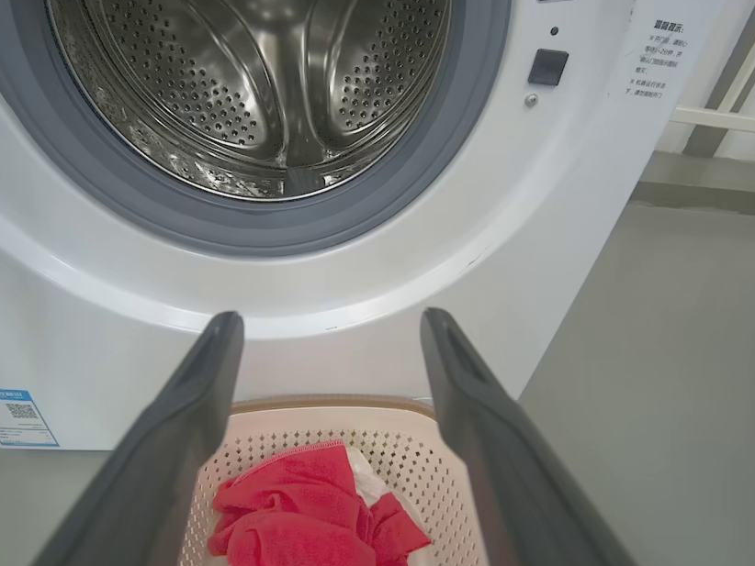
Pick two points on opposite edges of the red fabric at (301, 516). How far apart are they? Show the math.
Actual size: about 19.1 cm
Edge pixels: (221, 516), (409, 516)
Size in the image = 409 - 221 = 188 px
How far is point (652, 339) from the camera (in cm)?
75.1
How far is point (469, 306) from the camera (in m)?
0.394
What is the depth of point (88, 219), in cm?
33.9
